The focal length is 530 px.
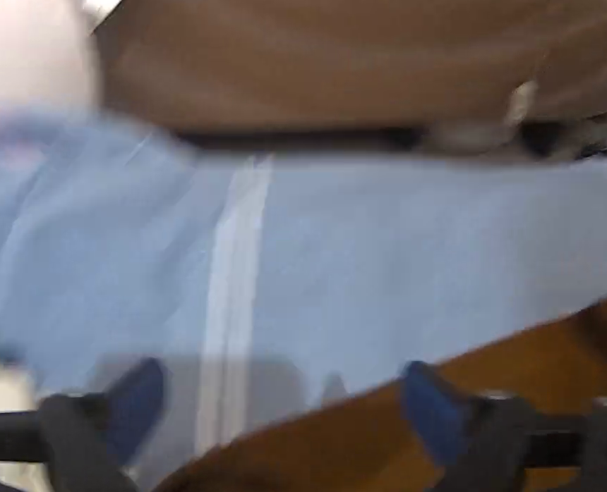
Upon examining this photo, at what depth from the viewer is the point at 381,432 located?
9.11 inches

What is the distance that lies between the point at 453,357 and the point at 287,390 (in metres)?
0.084

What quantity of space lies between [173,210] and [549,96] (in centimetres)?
97.8

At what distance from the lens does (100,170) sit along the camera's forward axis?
329 mm

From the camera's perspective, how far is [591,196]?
0.326 metres

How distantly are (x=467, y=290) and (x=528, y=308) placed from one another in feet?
0.119

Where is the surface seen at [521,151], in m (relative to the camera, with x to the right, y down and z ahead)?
(0.518, -0.223, 1.180)

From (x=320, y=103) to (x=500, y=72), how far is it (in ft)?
1.196

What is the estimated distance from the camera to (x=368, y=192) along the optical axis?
320mm

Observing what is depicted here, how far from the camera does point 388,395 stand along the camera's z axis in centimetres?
24.3

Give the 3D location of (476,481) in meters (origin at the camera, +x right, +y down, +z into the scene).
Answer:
(0.025, 0.034, 0.069)

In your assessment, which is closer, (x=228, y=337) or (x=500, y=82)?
(x=228, y=337)

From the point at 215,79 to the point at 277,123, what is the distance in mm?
157

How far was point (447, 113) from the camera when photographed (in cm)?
104.3

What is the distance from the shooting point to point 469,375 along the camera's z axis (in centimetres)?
24.8

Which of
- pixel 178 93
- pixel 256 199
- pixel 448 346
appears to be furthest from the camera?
pixel 178 93

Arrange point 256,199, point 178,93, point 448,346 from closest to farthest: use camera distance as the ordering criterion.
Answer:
point 448,346 < point 256,199 < point 178,93

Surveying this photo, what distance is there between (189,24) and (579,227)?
2.447 feet

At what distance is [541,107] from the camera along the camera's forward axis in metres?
1.042

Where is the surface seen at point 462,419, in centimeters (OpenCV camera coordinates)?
(3.1, 3.3, 9.6)

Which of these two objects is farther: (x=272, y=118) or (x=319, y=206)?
(x=272, y=118)

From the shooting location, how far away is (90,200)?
1.012ft
